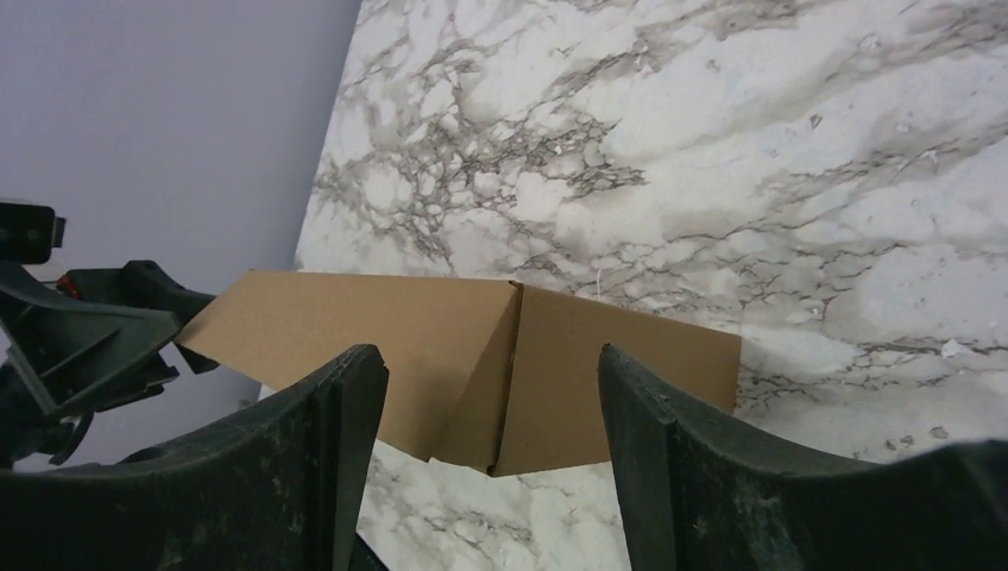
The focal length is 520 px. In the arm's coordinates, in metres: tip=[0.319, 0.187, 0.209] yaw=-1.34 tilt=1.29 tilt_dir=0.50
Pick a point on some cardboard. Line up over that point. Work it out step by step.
Cardboard: at (491, 344)
Going straight down, the gripper lands at: (526, 361)
Gap right in the image ≈ -0.005 m
Gap up in the image ≈ 0.005 m
Image right, in the arm's axes = (cos(yaw), sin(yaw)) = (cos(-1.34), sin(-1.34)) = (0.229, -0.973)
Image up, in the arm's axes = (-sin(yaw), cos(yaw)) = (0.973, 0.229)
Move = gap right × image right + gap up × image up = -0.005 × (0.229, -0.973) + 0.005 × (0.973, 0.229) = (0.004, 0.006) m
Goal = tip + move = (0.319, 0.187) + (0.004, 0.006) = (0.323, 0.193) m
Distance to move = √(0.004² + 0.006²) = 0.007 m
Lined up to begin with (within 0.02 m)? 0.007 < 0.02, so yes
